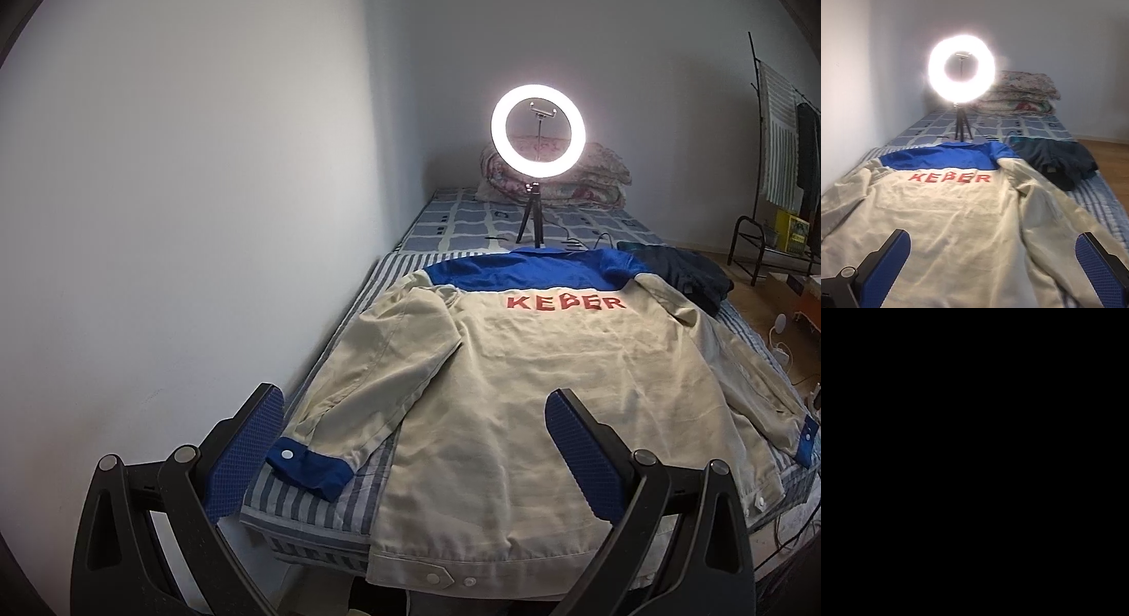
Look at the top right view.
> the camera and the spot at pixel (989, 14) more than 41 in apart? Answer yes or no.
Yes.
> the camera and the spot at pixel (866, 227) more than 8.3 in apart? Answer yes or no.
Yes.
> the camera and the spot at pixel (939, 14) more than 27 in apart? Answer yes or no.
Yes.
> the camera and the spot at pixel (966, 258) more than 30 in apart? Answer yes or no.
No.
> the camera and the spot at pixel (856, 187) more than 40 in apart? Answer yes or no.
No.
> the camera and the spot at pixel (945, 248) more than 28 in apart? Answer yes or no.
No.
